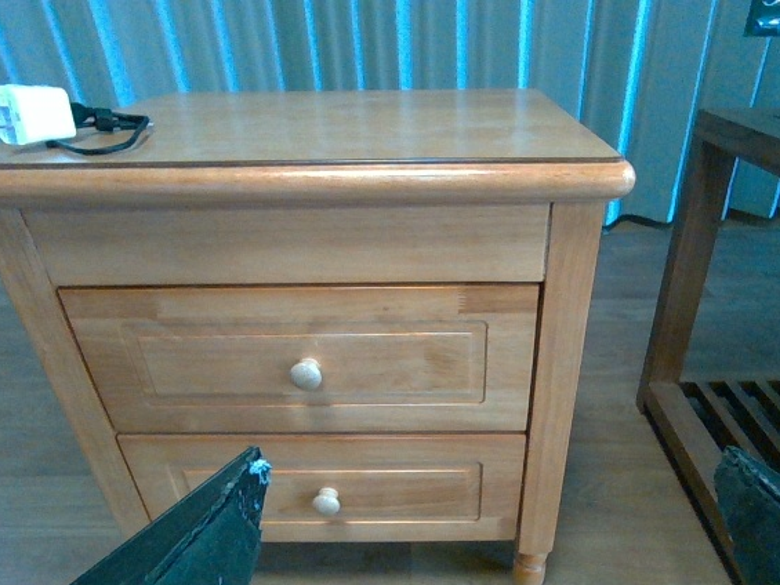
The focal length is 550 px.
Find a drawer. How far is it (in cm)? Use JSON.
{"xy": [196, 359], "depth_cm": 45.0}
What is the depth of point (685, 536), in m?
0.689
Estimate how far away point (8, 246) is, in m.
0.396
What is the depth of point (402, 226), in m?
0.387
